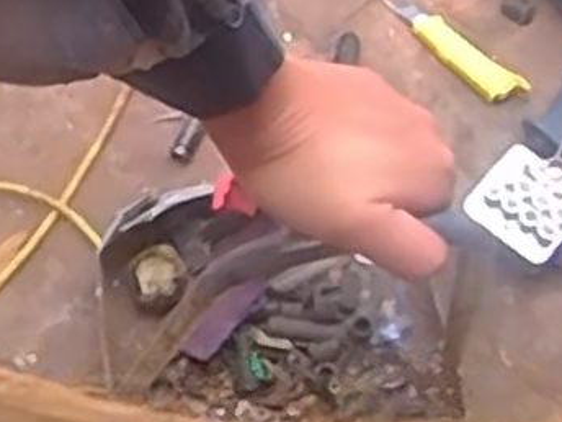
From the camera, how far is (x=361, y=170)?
41.7 centimetres

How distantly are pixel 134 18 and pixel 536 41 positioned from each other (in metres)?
0.874

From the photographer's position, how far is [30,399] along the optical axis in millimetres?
515

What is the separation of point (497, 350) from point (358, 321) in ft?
0.438

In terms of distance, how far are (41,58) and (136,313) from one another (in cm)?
64.6

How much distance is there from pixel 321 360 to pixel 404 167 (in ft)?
1.757

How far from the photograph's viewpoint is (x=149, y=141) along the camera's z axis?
105.9 cm

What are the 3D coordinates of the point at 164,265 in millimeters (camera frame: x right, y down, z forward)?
(-106, 49, 954)

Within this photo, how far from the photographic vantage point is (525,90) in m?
1.082

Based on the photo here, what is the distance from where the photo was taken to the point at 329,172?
415 millimetres

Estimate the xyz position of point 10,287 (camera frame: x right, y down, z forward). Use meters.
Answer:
(-0.255, 0.072, 0.979)

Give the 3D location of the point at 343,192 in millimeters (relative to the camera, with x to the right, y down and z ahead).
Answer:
(23, -7, 413)

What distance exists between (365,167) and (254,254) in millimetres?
68

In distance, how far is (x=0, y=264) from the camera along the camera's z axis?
0.989 m

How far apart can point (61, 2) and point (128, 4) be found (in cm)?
2.1

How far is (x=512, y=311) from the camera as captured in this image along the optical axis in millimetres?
1016

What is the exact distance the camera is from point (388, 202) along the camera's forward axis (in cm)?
41.8

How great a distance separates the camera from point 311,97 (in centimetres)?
43.4
